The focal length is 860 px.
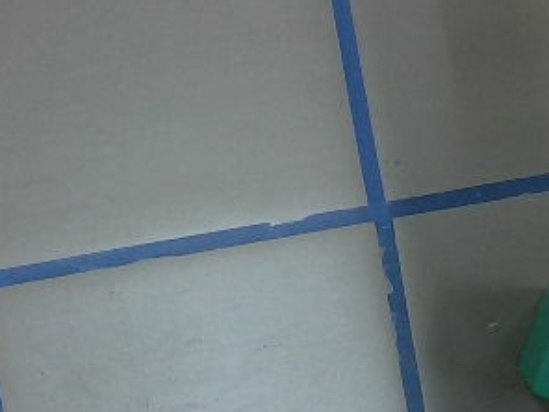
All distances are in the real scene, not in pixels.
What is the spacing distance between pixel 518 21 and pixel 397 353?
0.195m

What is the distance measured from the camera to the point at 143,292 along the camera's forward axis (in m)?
0.493

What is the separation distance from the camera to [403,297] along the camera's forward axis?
0.477 m

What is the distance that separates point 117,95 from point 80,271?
10.1cm

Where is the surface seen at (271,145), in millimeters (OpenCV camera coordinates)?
(-1, -34, 479)

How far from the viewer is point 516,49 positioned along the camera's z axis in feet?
1.512

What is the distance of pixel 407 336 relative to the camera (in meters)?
0.479

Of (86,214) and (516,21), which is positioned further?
(86,214)

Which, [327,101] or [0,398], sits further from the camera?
[0,398]

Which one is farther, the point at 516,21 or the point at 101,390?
the point at 101,390

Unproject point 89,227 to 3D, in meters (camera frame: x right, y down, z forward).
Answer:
(-0.103, 0.012, 0.493)

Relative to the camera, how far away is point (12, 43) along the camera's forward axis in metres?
0.491

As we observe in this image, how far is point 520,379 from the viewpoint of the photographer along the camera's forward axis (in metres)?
0.473

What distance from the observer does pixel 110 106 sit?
1.598ft

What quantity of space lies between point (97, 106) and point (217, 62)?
0.236 feet

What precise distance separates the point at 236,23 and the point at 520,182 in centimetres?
18.0

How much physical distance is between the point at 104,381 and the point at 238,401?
7.7cm

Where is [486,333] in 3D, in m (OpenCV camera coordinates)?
(0.118, 0.071, 0.474)

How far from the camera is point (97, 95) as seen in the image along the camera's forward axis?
0.488 metres

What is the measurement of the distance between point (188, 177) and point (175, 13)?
0.297 feet

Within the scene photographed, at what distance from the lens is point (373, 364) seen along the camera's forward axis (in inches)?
18.96
